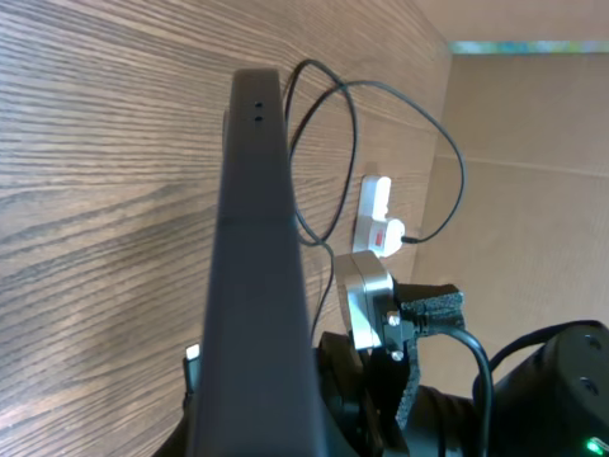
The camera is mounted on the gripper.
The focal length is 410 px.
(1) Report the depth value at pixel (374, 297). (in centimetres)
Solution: around 20.2 centimetres
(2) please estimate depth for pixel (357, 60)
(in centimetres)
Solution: around 50.0 centimetres
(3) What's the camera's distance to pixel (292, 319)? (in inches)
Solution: around 3.0 inches
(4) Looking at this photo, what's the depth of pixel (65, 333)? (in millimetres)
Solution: around 233 millimetres
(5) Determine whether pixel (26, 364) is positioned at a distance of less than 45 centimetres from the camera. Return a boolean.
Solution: true
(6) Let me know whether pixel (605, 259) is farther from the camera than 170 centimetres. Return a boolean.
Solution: false
